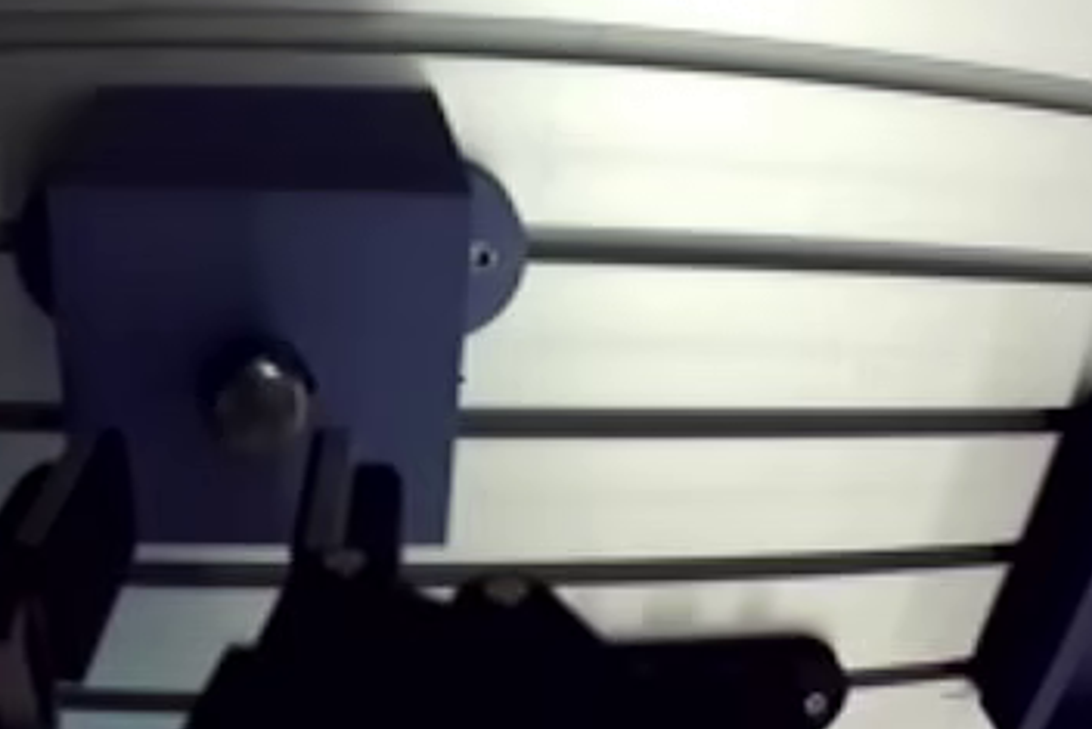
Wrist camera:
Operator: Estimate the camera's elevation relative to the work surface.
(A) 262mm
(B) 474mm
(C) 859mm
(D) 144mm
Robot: A
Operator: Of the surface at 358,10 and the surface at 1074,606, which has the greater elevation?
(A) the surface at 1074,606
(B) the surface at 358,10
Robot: A
